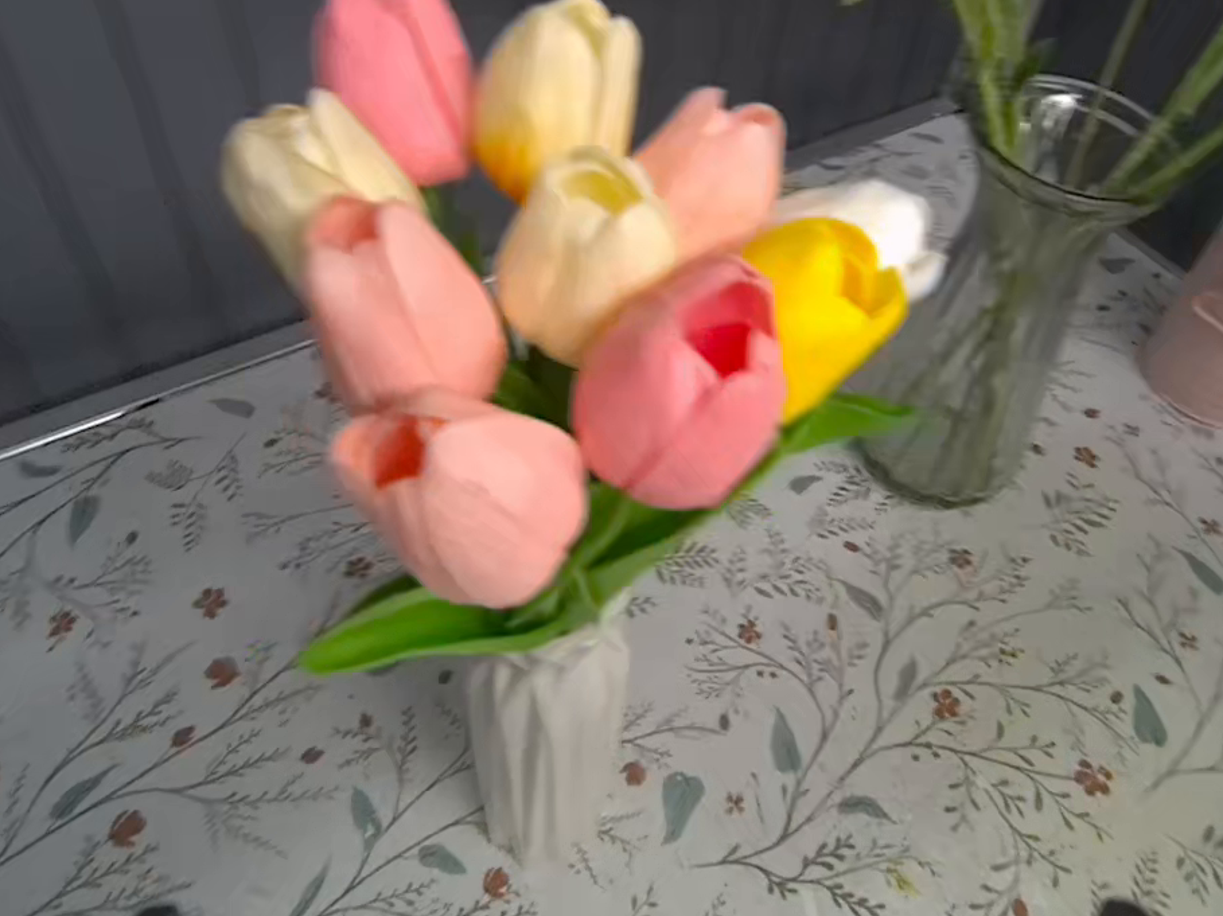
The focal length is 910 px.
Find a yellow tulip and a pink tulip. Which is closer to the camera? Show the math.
Yellow tulip: pixel (565, 62), depth: about 18.4 cm
Pink tulip: pixel (466, 478), depth: about 14.1 cm
Compare the depths: 14.1 < 18.4
Answer: pink tulip
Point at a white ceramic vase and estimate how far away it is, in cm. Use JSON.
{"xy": [546, 696], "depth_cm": 29.0}
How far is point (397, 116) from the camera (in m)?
0.193
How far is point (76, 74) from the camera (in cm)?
45.3
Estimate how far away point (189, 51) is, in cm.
47.5
